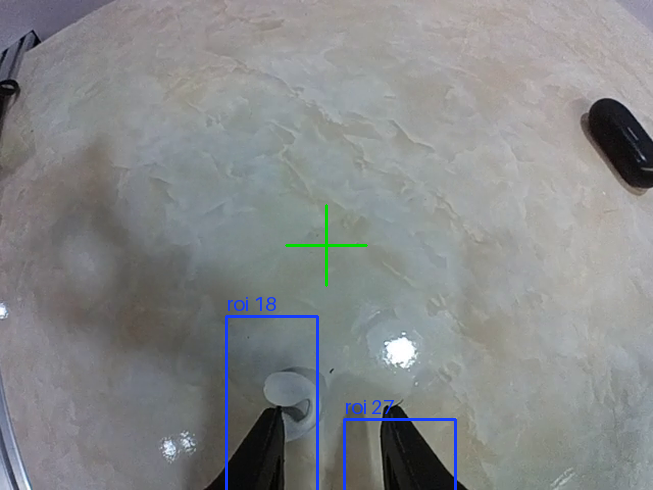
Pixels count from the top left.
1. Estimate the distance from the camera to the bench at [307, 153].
16.9 centimeters
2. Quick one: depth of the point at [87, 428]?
11.8 centimeters
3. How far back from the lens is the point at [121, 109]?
18.7 centimeters
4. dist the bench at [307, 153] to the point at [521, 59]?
17.9 centimeters
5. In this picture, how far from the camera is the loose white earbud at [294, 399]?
12.7 centimeters
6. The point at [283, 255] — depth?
14.9 centimeters
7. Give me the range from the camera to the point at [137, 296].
14.3 centimeters
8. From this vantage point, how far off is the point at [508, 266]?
14.6 centimeters
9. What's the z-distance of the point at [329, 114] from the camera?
17.9 centimeters
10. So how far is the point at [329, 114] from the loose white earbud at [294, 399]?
14.1 centimeters
